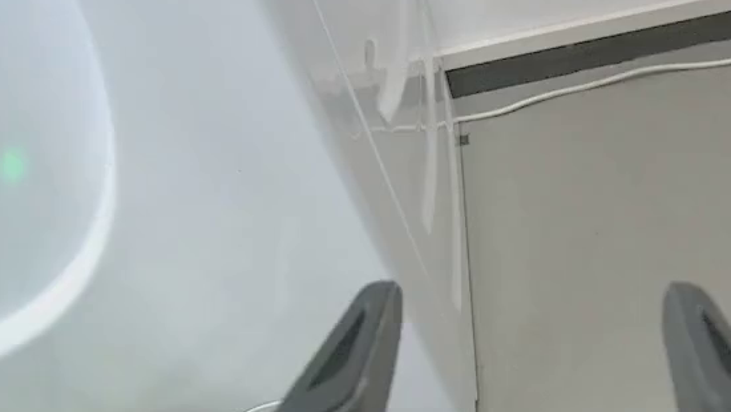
the point at (192, 372) camera depth (inches):
16.8
camera-to-point at (25, 279) distance (inches):
15.8
the point at (362, 371) distance to camera (inches):
3.5
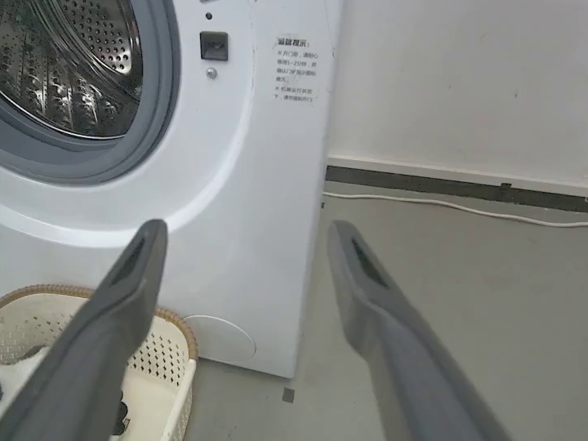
the point at (281, 385) camera depth (inches):
23.6
camera-to-point at (247, 405) distance (inches):
22.5
the point at (351, 69) distance to camera (inches):
32.5
